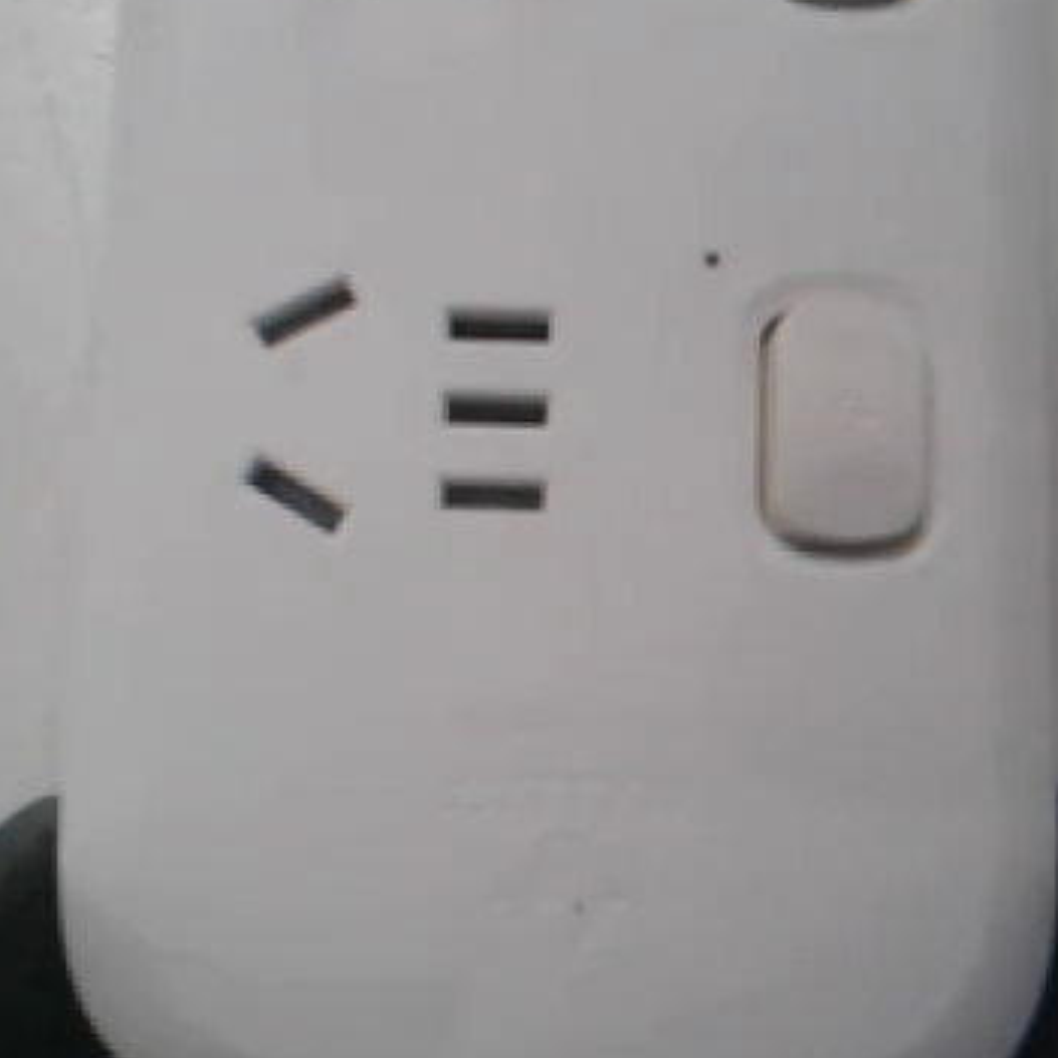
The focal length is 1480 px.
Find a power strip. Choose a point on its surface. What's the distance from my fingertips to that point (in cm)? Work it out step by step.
Where the fingertips would meet: at (563, 958), depth ≈ 12.0 cm
Power strip: at (553, 661), depth ≈ 10.2 cm
Ahead = object depth − fingertip depth = 10.2 − 12.0 = -1.8 cm
Right of the fingertips ≈ -0.1 cm
Down from the fingertips ≈ -2.5 cm
Distance = √(ahead² + right² + down²) = √((-1.8)² + (-0.1)² + (-2.5)²) = 3.1 cm
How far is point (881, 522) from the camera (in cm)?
10.3
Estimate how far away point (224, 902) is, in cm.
9.8
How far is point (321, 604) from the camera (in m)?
0.102
